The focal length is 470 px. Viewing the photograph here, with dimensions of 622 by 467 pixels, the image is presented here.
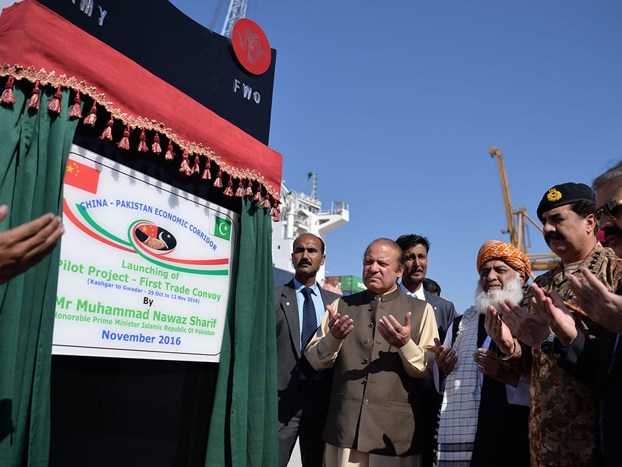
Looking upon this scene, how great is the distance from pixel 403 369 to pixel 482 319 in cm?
57

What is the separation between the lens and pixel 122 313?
2088 millimetres

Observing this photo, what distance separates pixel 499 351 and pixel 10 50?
250cm

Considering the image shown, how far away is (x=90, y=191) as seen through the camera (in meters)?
2.01

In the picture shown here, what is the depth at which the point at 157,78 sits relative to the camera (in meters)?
2.24

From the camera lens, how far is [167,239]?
234cm

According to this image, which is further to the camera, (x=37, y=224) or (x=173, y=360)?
(x=173, y=360)

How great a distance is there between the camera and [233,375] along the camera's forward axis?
2.52 m

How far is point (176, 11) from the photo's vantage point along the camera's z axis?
2453 millimetres

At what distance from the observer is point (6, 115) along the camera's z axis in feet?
5.45

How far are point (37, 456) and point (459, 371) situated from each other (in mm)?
2030

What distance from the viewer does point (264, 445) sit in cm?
265

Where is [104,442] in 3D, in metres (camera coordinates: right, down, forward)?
(-0.88, 0.89, 2.06)

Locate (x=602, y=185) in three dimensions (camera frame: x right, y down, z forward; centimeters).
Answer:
(111, -18, 173)

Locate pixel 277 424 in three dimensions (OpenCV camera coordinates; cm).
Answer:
(-19, 112, 276)

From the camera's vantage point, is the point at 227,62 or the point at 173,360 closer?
the point at 173,360

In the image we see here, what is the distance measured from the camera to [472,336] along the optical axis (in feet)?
8.97

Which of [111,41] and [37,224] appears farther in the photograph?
[111,41]

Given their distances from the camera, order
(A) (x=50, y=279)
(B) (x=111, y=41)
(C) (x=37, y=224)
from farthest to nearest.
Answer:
(B) (x=111, y=41) → (A) (x=50, y=279) → (C) (x=37, y=224)

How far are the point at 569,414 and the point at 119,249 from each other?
6.69 ft

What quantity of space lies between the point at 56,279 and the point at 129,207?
1.72 ft

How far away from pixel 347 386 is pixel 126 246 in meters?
1.55

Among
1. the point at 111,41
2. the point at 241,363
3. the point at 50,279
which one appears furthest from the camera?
the point at 241,363
